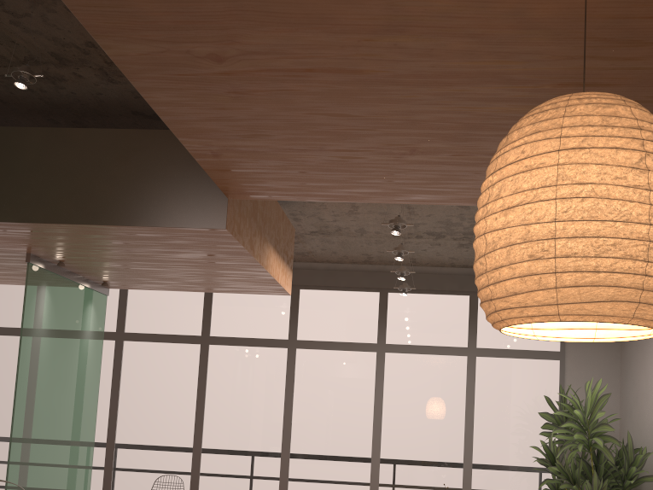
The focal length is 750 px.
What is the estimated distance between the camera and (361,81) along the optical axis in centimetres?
281

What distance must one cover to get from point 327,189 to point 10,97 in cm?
209

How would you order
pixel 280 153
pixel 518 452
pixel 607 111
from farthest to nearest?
pixel 518 452 > pixel 280 153 > pixel 607 111

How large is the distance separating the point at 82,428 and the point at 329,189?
3.34m

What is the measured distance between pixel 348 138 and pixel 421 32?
37.1 inches

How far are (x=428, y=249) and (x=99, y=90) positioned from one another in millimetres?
4121

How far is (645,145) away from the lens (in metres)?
1.32

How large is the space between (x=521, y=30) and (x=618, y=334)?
120 cm

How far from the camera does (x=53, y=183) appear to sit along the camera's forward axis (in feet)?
14.8

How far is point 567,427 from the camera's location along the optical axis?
742 centimetres

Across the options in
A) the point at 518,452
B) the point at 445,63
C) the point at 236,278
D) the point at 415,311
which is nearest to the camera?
the point at 445,63

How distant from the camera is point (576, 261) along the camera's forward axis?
126 centimetres

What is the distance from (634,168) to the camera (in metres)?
1.29

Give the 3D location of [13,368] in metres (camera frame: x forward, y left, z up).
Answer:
(8.92, 3.69, -1.45)

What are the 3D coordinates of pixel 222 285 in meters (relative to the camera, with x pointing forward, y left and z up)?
(6.11, 0.84, -0.33)

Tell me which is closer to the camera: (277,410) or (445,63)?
(445,63)

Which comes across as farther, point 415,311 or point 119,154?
point 415,311

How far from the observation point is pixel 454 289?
8.46 meters

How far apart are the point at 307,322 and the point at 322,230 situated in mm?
1643

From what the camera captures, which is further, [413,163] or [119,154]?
[119,154]

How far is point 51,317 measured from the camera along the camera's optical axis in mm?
5607

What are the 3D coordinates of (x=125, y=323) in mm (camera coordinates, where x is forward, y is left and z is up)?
(8880, 2357, -928)

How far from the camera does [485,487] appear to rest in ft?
26.0
